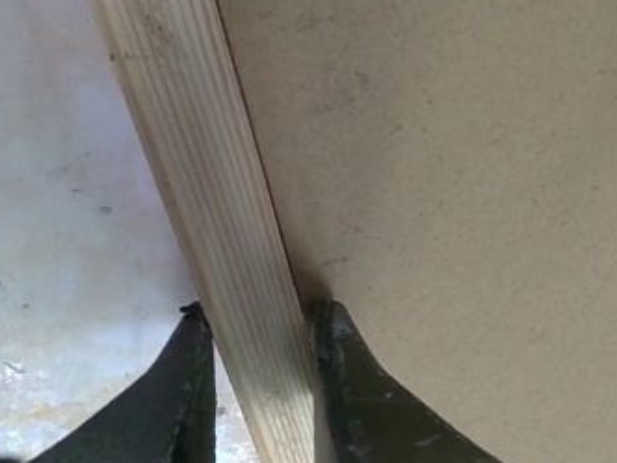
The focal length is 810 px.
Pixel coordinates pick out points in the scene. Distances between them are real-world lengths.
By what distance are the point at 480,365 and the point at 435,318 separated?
20 millimetres

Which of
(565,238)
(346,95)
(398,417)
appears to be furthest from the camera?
(565,238)

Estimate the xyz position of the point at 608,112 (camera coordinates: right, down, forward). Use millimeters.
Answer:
(56, -22, 153)

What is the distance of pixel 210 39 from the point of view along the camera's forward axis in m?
0.120

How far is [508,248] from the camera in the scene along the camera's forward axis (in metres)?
0.164

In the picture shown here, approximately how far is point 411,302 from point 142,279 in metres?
0.055

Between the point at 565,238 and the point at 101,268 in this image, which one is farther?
the point at 565,238

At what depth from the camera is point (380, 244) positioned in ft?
0.507

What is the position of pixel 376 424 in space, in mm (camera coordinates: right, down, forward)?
(8, 22, 91)

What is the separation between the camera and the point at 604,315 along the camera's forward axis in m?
0.184

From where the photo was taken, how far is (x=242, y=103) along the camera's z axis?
0.421 feet

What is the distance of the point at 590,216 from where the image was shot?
0.166 m

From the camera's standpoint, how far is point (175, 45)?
4.63 inches

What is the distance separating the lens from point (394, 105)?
0.458 feet

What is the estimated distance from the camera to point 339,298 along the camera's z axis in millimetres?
159

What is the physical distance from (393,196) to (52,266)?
63 mm

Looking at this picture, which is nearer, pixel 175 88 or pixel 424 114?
pixel 175 88

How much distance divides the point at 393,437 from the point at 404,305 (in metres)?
0.079

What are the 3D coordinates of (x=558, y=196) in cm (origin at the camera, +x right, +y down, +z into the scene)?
(4.9, -0.7, 16.1)

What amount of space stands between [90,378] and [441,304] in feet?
0.238

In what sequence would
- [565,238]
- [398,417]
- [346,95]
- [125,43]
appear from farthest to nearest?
[565,238] > [346,95] > [125,43] > [398,417]

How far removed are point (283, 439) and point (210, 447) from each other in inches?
1.28

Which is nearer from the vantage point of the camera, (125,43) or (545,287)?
(125,43)
